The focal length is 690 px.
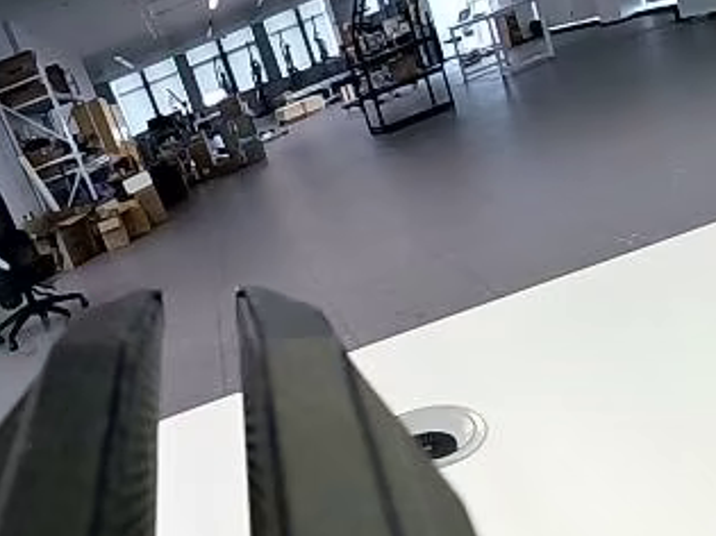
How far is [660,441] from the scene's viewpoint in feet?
1.215

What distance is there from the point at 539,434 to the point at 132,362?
1.193ft

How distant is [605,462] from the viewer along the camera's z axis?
365mm

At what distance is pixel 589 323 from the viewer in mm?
519

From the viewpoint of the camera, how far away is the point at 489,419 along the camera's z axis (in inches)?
17.02

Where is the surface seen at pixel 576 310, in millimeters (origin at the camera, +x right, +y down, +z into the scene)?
(161, 32, 547)

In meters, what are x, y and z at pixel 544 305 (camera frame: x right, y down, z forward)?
(0.145, 0.031, 0.574)

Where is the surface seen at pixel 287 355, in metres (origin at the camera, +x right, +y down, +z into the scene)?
(-0.008, 0.010, 0.075)

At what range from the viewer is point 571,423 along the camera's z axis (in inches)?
15.99

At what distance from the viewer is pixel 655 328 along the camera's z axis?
0.484 meters

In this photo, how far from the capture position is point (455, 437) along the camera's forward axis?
42.0 cm

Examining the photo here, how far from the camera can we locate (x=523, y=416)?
42.5 centimetres

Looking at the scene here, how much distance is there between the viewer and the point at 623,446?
373 millimetres
